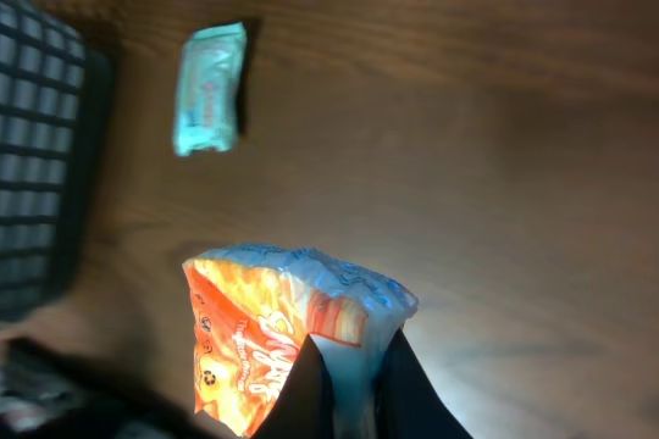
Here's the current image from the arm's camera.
[request] Suppose you stand behind the camera facing the same way. Which shoulder, right or left, is the packet at (211, 61) farther from?
[reply] right
[request] In a left-right mirrored copy of this photo, which side shows the packet at (211, 61), left or right?
[reply] right
